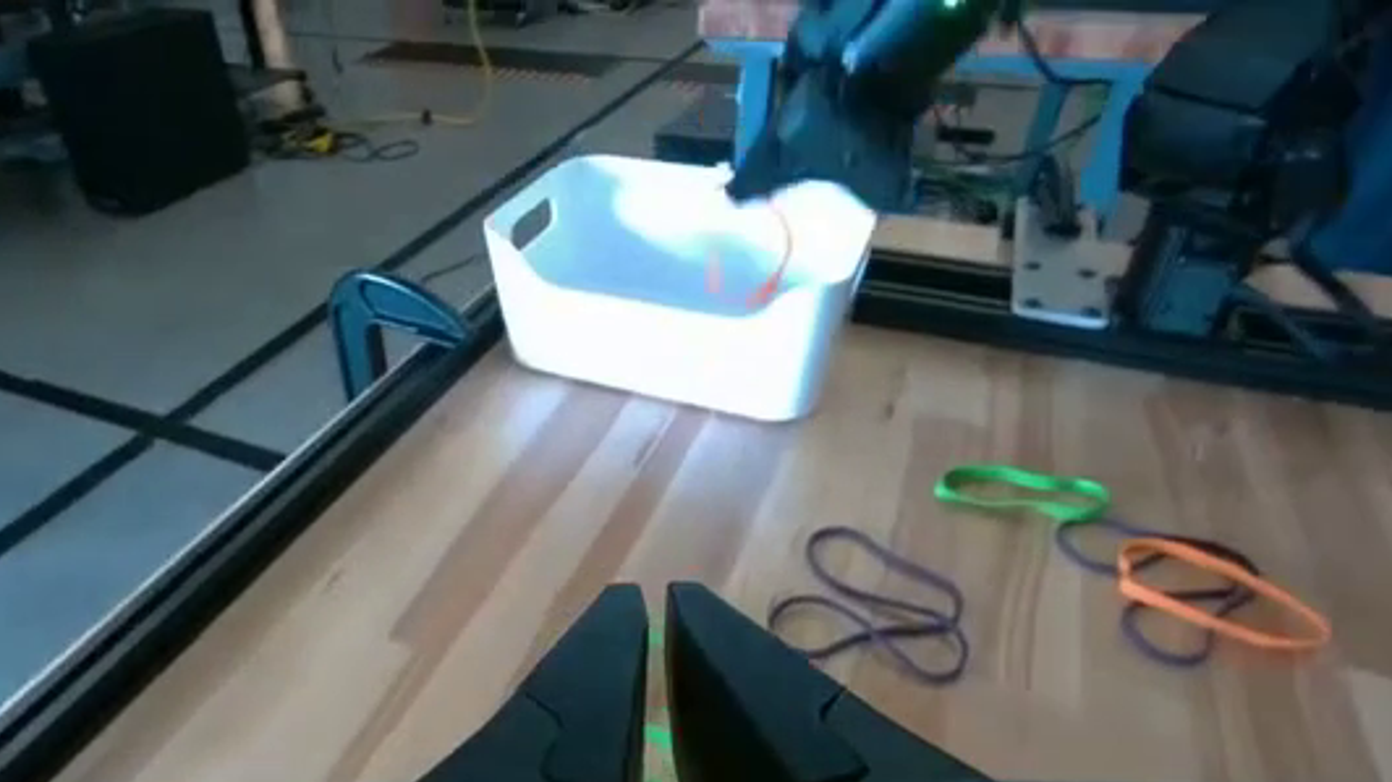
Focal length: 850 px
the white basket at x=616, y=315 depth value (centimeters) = 43.4
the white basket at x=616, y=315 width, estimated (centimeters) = 19.0
